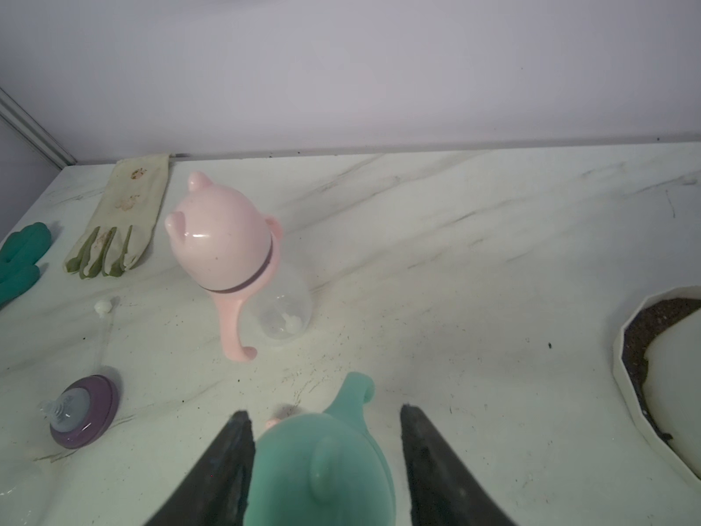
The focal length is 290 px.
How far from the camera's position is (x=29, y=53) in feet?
1.41

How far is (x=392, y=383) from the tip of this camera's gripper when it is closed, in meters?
0.21

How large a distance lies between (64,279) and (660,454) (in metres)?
0.70

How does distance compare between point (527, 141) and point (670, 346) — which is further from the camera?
point (527, 141)

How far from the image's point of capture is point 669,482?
0.24m

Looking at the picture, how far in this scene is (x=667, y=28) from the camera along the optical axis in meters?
0.33

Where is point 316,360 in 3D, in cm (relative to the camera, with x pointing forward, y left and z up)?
(31.1, 3.7, -9.5)

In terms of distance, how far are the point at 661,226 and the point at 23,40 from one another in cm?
89.6

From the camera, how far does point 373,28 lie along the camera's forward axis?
0.35 meters

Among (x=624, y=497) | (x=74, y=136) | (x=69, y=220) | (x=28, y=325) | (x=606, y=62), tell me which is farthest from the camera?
(x=74, y=136)

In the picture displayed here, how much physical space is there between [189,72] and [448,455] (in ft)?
1.77

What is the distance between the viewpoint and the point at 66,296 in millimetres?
403

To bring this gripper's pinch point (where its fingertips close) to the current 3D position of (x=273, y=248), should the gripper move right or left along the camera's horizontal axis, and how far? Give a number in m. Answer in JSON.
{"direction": "left", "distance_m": 0.054}

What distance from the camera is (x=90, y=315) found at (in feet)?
1.25

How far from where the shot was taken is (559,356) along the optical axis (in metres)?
0.29

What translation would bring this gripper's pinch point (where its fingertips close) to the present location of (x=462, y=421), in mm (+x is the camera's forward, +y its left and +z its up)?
(174, -105, -80)

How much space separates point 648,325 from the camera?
0.925 ft

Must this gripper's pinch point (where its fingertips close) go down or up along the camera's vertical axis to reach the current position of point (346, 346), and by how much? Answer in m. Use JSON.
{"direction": "down", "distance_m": 0.033}

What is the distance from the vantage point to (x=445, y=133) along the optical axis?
45.2 cm

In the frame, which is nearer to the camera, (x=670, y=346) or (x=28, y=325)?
(x=670, y=346)

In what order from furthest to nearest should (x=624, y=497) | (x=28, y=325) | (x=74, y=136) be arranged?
(x=74, y=136) → (x=28, y=325) → (x=624, y=497)

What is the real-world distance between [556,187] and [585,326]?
166mm

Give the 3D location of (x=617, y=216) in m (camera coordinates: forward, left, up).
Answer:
(0.350, -0.291, 0.048)

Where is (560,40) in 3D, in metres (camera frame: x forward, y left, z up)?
(0.346, -0.232, 0.232)

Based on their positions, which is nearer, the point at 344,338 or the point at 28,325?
the point at 344,338

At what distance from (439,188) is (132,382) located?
44.1 cm

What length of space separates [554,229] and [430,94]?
0.22 metres
